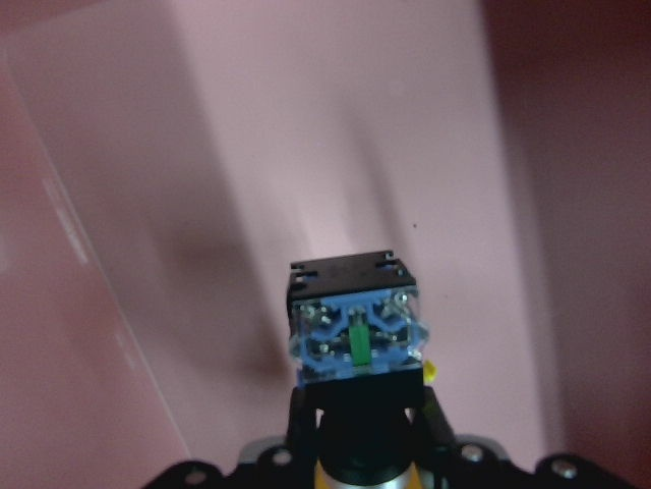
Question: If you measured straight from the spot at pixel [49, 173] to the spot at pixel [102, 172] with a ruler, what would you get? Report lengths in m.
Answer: 0.017 m

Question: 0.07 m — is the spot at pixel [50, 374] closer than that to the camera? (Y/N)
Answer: N

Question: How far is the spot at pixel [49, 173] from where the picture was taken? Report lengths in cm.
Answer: 16.3 cm

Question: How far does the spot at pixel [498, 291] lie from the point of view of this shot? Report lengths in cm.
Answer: 19.1 cm

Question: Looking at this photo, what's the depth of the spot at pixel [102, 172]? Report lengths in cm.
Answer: 16.8 cm

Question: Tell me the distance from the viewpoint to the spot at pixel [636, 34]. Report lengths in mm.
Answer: 161 mm

